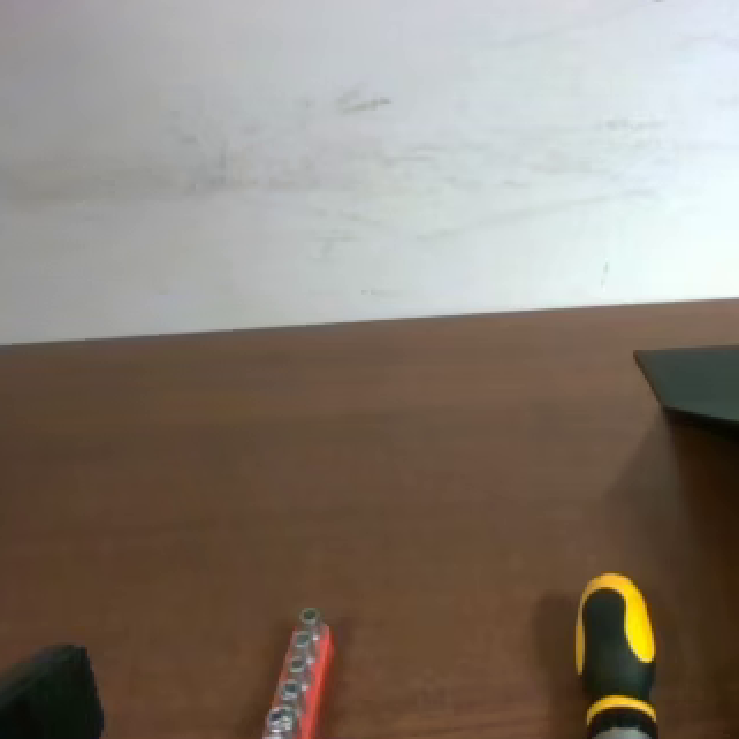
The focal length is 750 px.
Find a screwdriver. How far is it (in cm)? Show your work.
Pixel: (615, 629)
Opposite edges: (589, 701), (651, 700)
Apparent size = sqrt((651 - 589)**2 + (701 - 700)**2) = 62 px
True size ~ 2.2 cm
Depth = focal length * true size / apparent size = 750 * 2.2 / 62 = 26.6 cm
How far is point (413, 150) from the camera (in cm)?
55.5
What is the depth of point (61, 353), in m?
0.591
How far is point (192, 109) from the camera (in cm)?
53.1
